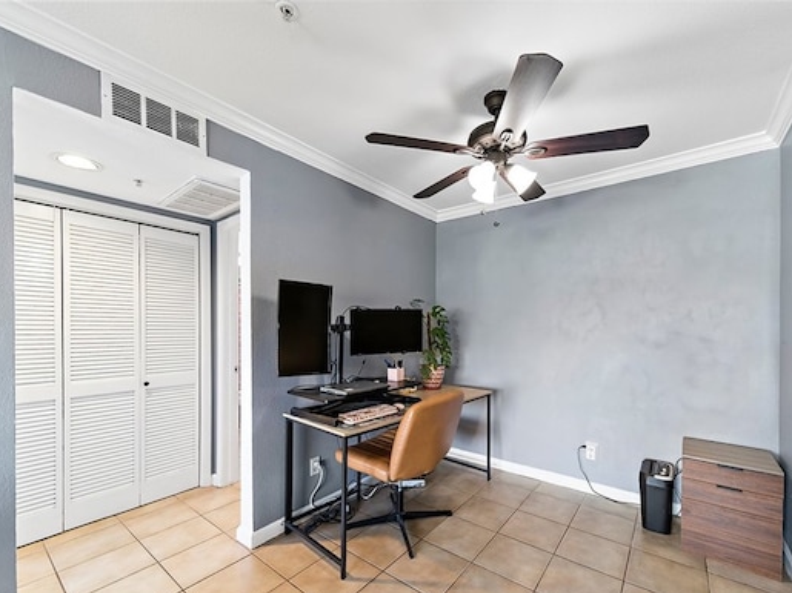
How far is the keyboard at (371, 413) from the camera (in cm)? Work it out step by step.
Edges: (339, 422), (403, 405)
Actual span ≈ 38.4 cm
Span in pixels = sqrt((403 - 339)^2 + (422 - 405)^2) = 66 px
Focal length ≈ 350 px
Depth = focal length * actual span / span in pixels = 350 * 38.4 / 66 = 203.6 cm
